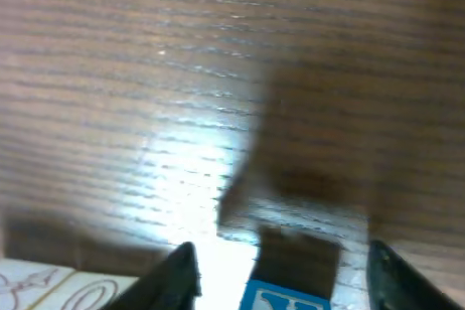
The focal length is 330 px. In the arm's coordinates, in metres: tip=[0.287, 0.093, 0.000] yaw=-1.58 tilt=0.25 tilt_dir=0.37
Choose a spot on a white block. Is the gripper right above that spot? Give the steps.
White block: pixel (90, 289)
Where the gripper would land: (281, 247)
Gap right in the image ≈ -0.064 m
Gap up in the image ≈ -0.015 m
Image right, in the arm's axes = (cos(yaw), sin(yaw)) = (cos(-1.58), sin(-1.58)) = (-0.009, -1.000)
Image up, in the arm's axes = (-sin(yaw), cos(yaw)) = (1.000, -0.009)
Move = gap right × image right + gap up × image up = -0.064 × (-0.009, -1.000) + (-0.015) × (1.000, -0.009) = (-0.014, 0.064) m
Target = tip + move = (0.287, 0.093) + (-0.014, 0.064) = (0.273, 0.157) m
Distance to move = √((-0.014)² + 0.064²) = 0.066 m
Lined up (within 0.02 m)? 0.066 ≥ 0.02, so no
